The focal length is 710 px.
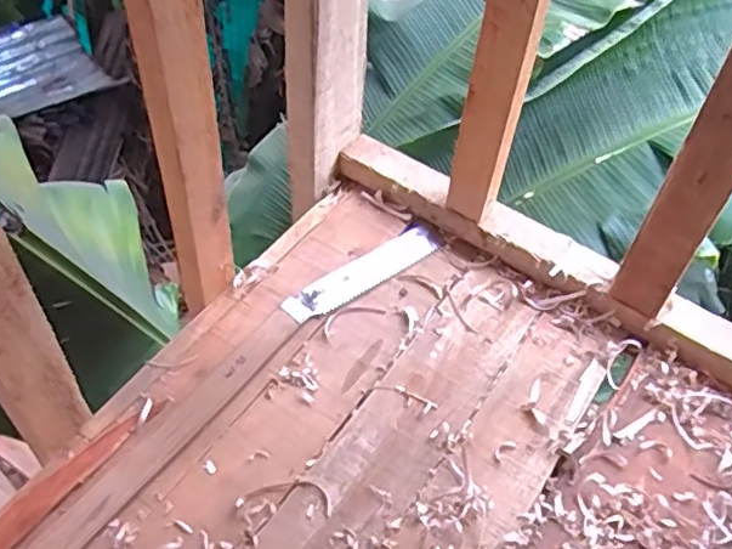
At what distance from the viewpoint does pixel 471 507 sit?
0.60 m

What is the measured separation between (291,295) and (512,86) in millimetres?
296

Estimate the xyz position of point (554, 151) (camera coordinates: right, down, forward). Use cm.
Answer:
(39.1, -25.6, 146.9)

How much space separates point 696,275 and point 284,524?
5.743 ft

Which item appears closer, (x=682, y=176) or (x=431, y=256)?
(x=682, y=176)

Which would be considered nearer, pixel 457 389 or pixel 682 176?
pixel 682 176

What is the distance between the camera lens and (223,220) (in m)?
0.67

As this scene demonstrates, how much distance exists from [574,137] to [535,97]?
153 mm

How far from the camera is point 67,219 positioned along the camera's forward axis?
1.13m

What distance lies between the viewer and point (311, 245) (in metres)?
0.78

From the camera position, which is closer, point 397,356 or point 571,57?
point 397,356

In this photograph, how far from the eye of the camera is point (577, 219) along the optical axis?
138.7cm

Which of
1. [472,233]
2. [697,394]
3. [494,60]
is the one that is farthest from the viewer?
[472,233]

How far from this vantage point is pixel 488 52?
0.62 m

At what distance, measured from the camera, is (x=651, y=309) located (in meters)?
0.69

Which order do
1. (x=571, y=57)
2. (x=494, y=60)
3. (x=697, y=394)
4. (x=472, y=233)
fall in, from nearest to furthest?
(x=494, y=60), (x=697, y=394), (x=472, y=233), (x=571, y=57)

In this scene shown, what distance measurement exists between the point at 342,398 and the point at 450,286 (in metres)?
0.17

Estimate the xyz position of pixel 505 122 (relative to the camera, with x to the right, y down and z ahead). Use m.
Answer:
(0.131, -0.143, 0.662)

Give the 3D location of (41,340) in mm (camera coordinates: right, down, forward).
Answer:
(-250, 51, 544)

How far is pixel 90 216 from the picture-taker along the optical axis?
116.4 centimetres

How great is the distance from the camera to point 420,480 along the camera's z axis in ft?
2.05

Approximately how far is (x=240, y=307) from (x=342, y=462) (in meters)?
0.20

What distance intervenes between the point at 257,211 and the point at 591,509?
1.26 metres
